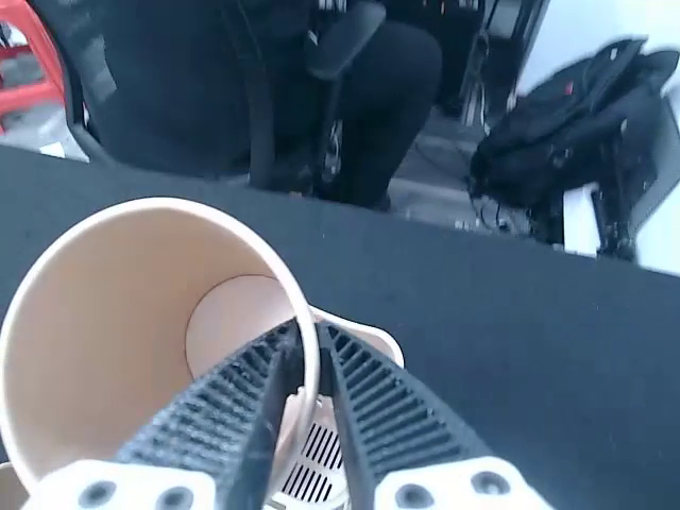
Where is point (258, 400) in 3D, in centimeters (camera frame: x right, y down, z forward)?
(-1.4, 2.9, 9.1)

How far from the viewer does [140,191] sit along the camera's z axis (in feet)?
1.438

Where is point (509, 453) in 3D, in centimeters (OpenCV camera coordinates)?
(11.6, 13.5, 32.0)

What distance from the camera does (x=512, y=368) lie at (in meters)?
0.347

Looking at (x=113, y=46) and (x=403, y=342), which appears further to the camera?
(x=113, y=46)

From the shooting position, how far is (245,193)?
0.435 m

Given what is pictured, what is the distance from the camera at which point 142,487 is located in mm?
67

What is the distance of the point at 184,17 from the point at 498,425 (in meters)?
0.574

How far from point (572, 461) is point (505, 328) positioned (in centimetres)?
9.6

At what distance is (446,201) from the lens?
1285 millimetres

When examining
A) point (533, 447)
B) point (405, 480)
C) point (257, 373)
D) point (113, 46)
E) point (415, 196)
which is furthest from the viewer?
point (415, 196)

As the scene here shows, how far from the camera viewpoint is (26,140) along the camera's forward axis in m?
1.449

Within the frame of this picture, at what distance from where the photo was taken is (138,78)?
680mm

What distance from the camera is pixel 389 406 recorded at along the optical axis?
90 mm

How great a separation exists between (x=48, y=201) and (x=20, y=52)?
5.199 feet

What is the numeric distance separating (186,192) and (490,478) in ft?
1.331

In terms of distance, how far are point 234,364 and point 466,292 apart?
306 mm

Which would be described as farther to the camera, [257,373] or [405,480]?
[257,373]

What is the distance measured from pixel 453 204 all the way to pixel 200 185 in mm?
950

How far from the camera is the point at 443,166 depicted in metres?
1.355

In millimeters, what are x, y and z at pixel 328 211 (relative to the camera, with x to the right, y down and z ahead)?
(-4, -32, 422)

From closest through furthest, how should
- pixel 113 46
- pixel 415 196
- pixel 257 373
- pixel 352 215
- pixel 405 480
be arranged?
pixel 405 480 < pixel 257 373 < pixel 352 215 < pixel 113 46 < pixel 415 196

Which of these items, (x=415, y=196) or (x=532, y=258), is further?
(x=415, y=196)
